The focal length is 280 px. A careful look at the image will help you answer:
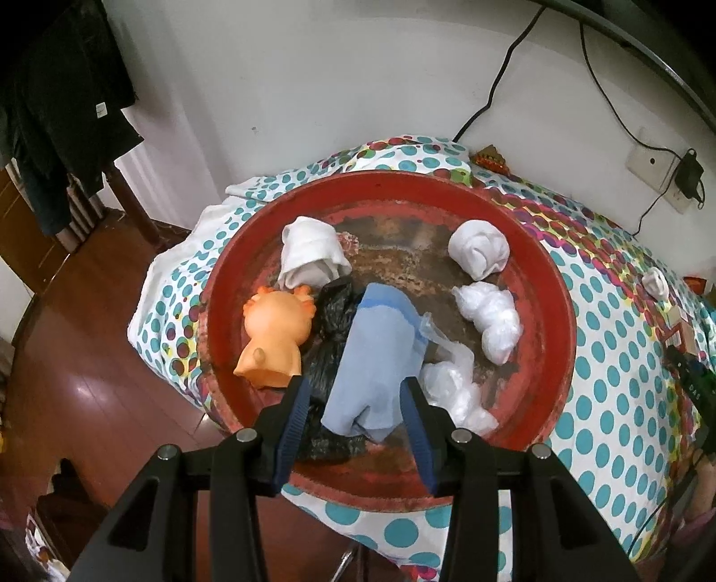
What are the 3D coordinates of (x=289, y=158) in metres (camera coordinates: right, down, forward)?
(-0.145, -0.343, 0.548)

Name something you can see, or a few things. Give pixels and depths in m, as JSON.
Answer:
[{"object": "light blue cloth", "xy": [381, 358], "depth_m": 0.155}, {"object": "round red tray", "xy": [555, 314], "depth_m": 0.202}, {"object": "black plastic bag", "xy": [331, 323], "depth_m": 0.201}, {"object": "orange toy", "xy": [273, 336], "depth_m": 0.182}]

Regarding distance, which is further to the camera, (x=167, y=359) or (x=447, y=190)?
(x=167, y=359)

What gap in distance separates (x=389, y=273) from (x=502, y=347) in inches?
4.91

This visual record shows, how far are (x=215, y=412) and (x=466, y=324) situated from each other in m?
0.228

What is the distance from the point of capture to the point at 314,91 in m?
0.385

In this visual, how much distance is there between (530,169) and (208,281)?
482mm

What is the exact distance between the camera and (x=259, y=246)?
26.8 centimetres

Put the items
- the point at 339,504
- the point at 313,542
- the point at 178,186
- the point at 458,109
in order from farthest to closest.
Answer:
the point at 178,186 → the point at 313,542 → the point at 458,109 → the point at 339,504

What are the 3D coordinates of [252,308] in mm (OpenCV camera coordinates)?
(-76, -1, 197)

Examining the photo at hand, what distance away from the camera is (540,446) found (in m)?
0.064

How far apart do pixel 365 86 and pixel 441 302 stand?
1.275 ft

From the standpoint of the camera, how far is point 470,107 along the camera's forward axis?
0.309 m

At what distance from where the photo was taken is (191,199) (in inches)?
33.56

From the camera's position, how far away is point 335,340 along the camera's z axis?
197 mm

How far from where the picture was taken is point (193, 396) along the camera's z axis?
36.4 cm

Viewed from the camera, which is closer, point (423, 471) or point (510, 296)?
point (423, 471)

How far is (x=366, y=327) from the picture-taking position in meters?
0.172
